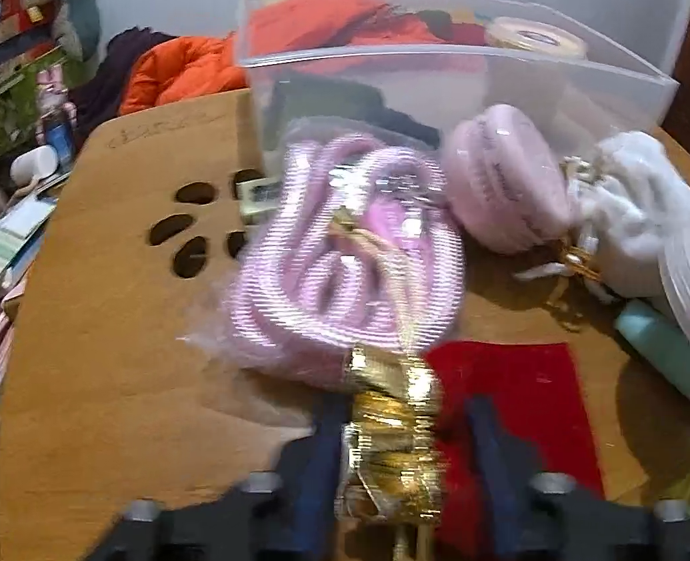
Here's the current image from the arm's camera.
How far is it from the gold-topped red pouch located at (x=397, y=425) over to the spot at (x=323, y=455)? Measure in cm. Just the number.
2.1
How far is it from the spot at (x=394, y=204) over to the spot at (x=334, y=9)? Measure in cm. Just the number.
19.6
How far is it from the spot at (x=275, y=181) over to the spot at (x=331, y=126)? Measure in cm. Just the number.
3.5
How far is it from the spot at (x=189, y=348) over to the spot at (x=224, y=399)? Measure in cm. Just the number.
2.6
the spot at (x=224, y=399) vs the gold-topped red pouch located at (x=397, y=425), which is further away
spot at (x=224, y=399)
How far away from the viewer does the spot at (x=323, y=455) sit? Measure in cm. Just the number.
8.6
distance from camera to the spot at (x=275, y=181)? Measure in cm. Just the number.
18.1
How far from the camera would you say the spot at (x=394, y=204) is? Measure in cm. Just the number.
16.2
